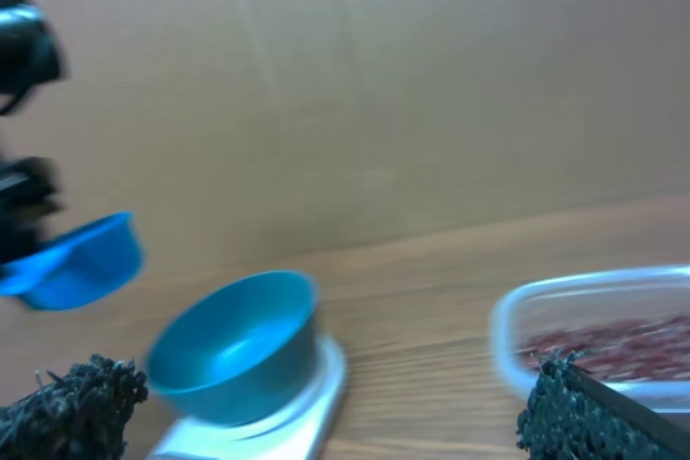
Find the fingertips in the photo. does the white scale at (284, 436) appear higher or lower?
Lower
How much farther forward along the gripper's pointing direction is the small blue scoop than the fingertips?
About 17.5cm
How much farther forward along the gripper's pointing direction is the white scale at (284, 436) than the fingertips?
About 16.6cm
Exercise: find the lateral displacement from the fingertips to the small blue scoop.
Left: 17.2cm
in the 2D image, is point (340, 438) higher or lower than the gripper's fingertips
Lower
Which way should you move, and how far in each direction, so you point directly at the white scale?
Left: 4.4cm and down: 22.6cm
